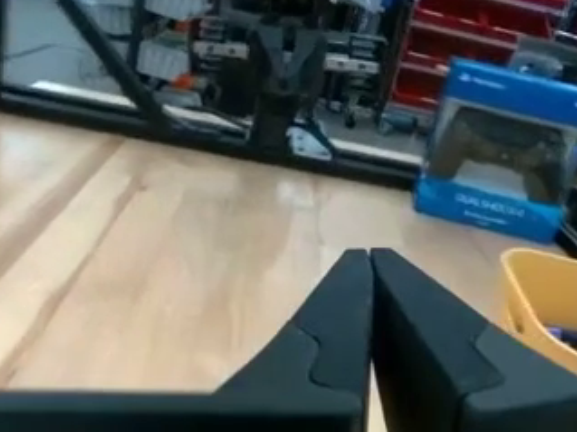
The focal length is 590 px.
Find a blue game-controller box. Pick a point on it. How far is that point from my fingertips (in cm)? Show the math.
Where the fingertips would meet: at (365, 272), depth ≈ 10.9 cm
Blue game-controller box: at (516, 120), depth ≈ 65.9 cm
Ahead = object depth - fingertip depth = 65.9 - 10.9 = 55.0 cm
Right of the fingertips ≈ 22.3 cm
Down from the fingertips ≈ -7.7 cm
Straight-line distance = √(ahead² + right² + down²) = √(55.0² + 22.3² + (-7.7)²) = 59.8 cm
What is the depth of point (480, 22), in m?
3.98
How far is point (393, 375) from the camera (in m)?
0.08
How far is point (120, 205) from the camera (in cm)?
55.0
